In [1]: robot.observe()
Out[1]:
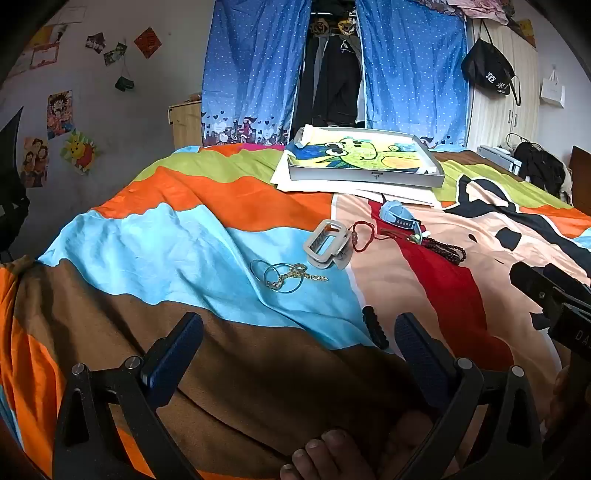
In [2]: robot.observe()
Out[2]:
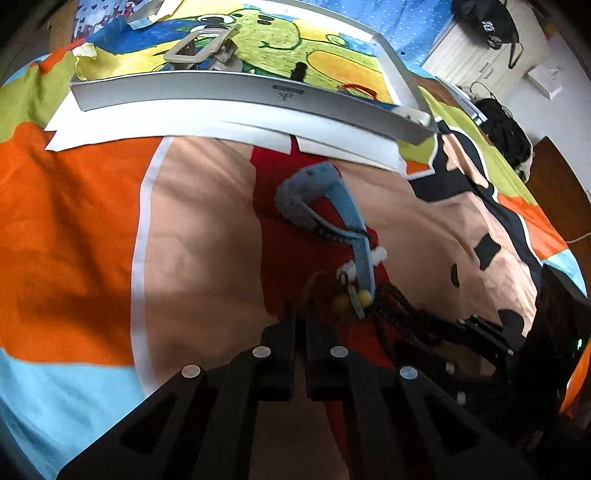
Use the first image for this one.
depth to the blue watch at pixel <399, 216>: 0.385 m
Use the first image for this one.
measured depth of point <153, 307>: 0.177 m
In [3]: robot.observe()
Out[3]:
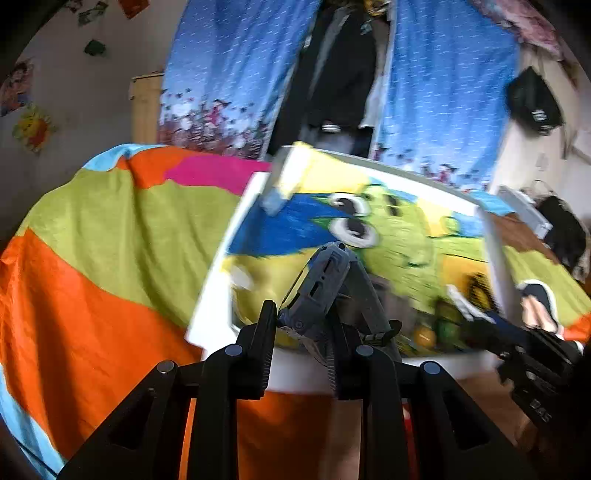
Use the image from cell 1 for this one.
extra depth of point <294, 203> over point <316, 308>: 0.162 m
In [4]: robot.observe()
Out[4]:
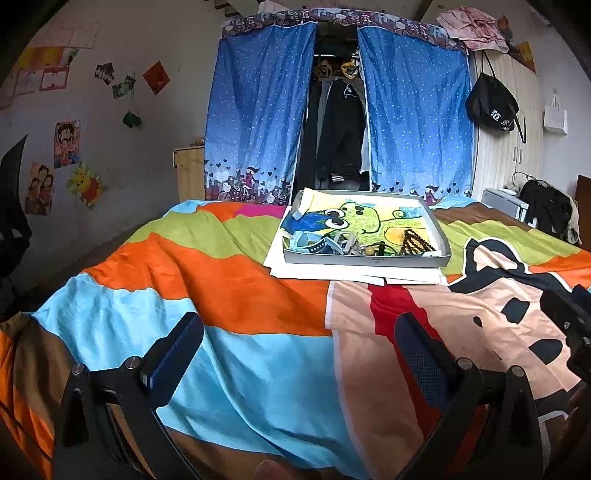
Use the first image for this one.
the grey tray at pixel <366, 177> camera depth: 0.436 m
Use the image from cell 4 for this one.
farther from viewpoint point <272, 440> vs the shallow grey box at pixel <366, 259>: the shallow grey box at pixel <366, 259>
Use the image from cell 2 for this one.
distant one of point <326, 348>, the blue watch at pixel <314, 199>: the blue watch at pixel <314, 199>
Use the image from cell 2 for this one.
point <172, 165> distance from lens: 0.131 m
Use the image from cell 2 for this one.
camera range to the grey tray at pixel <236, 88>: 0.127 m
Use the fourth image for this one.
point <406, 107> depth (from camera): 0.960 m
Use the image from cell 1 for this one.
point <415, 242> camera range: 0.345 m
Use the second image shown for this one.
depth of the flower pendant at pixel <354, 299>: 0.150 m
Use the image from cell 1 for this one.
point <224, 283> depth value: 0.223 m
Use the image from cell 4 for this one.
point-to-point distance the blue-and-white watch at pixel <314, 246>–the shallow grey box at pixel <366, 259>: 0.100 m
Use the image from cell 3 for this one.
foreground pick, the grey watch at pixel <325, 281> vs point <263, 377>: point <263, 377>
